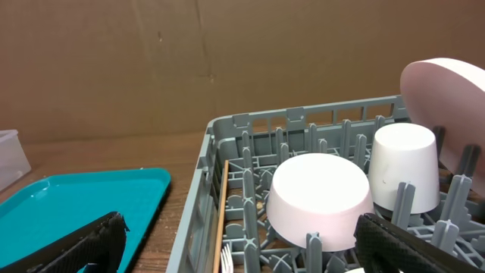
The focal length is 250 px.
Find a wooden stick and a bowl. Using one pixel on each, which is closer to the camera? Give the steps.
Wooden stick: at (222, 205), depth ≈ 35.3 cm
Bowl: at (318, 198), depth ≈ 23.5 cm
Compare the depths: 23.5 < 35.3
Closer to the camera: bowl
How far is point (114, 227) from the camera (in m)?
0.087
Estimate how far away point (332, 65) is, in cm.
55.6
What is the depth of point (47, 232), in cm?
37.4
